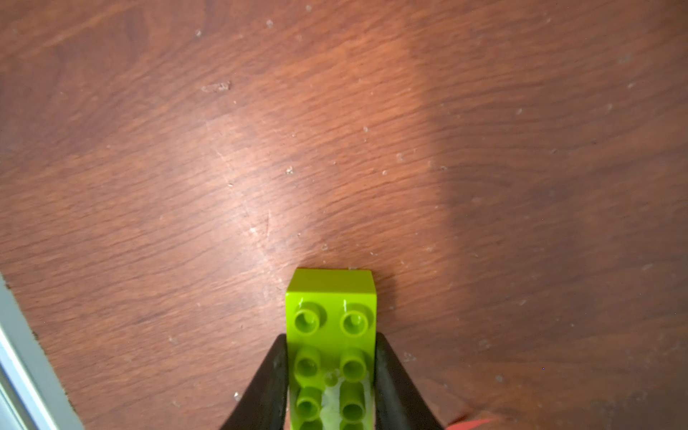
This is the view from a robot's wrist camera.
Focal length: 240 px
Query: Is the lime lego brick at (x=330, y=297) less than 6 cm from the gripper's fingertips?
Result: Yes
